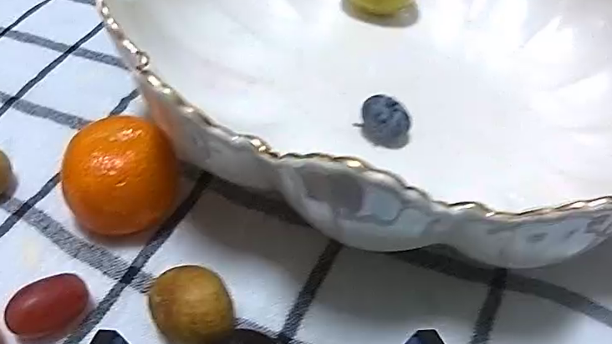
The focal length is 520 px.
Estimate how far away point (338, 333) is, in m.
0.163
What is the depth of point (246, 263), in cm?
18.2
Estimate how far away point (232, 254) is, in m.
0.185
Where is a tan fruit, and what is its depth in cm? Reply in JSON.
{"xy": [191, 304], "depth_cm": 14.4}
